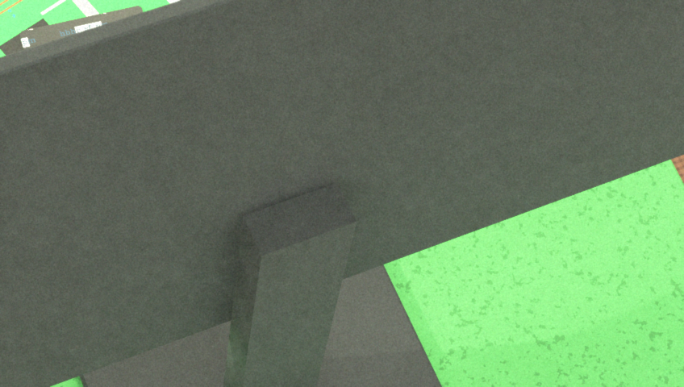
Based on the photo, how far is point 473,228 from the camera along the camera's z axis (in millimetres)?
1167

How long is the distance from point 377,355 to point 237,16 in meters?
0.492

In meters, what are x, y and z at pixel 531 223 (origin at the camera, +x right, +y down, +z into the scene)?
(0.134, 0.021, 1.323)

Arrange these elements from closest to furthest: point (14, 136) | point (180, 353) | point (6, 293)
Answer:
1. point (14, 136)
2. point (6, 293)
3. point (180, 353)

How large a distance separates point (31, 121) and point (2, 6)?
19.73 inches

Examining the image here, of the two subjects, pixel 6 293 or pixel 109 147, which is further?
pixel 6 293

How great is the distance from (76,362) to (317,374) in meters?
0.183

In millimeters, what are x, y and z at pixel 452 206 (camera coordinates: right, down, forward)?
(66, 8, 1118)

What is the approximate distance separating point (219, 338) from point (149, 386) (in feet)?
0.188

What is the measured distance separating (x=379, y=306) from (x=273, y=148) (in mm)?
352

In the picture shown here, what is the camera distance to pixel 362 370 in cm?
125.1

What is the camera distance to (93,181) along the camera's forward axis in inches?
34.96

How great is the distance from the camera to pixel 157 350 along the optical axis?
4.080 ft

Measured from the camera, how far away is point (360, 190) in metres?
1.036

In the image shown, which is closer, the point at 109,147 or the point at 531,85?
the point at 109,147

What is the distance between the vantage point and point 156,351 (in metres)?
1.243

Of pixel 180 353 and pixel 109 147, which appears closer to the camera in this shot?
pixel 109 147

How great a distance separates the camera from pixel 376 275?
1.283 metres

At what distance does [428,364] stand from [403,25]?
42.5cm

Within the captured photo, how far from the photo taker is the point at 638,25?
996mm

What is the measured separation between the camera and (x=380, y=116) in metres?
0.960

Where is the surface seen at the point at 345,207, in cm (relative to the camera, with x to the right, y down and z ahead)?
(0.2, 0.8, 100.2)

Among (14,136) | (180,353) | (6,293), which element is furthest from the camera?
(180,353)
